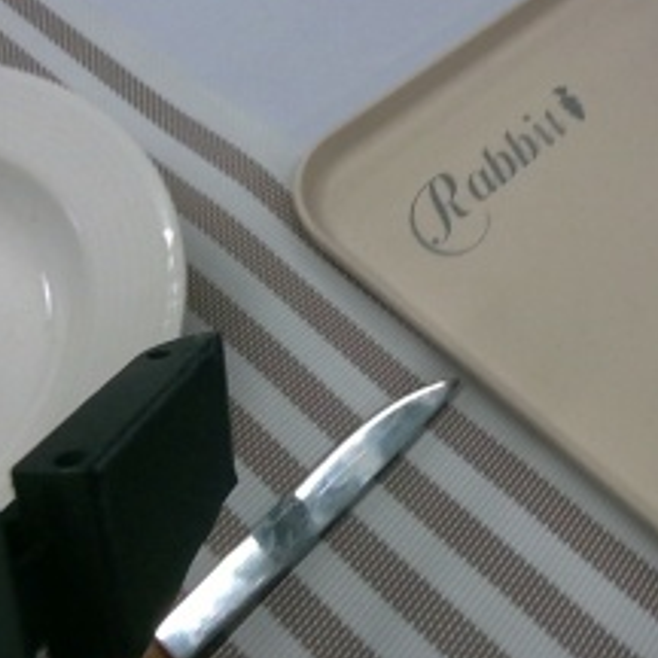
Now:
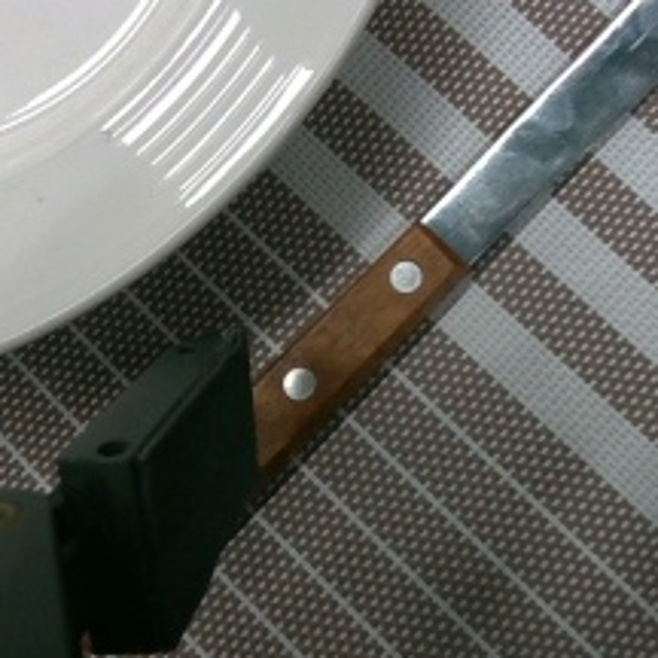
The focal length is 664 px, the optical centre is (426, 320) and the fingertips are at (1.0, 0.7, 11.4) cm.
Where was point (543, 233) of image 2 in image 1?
[250, 632]
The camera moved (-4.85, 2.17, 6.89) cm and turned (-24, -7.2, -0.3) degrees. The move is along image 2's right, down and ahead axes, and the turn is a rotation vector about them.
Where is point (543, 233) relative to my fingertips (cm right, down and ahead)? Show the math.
Same point in image 1: (250, 632)
Lens distortion: small
Without the rotation = (250, 632) rotated by (24, 7.2, 0.3) degrees = (349, 329)
Disparity in x = 349 - 543 = -194 px
Pixels from centre = 349 - 426 = -77 px
Depth = (focal length × move right - pixels from centre × move ahead) / disparity = (664 × (-4.85) - (-77) × 6.89) / (-194) = (-3220.4 - (-530.53)) / (-194) = -2689.87 / (-194) = 13.9 cm
Right of the camera = (x - centre x) × depth / focal length = (543 - 426) × 13.9 / 664 = 2.4 cm
Down from the camera = (y - centre y) × depth / focal length = (233 - 320) × 13.9 / 664 = -1.8 cm
Offset = (right, down, depth) - fingertips = (2.4, -1.8, 13.9) - (1.0, 0.7, 11.4) = (1.4, -2.5, 2.5) cm
Between the fingers? no
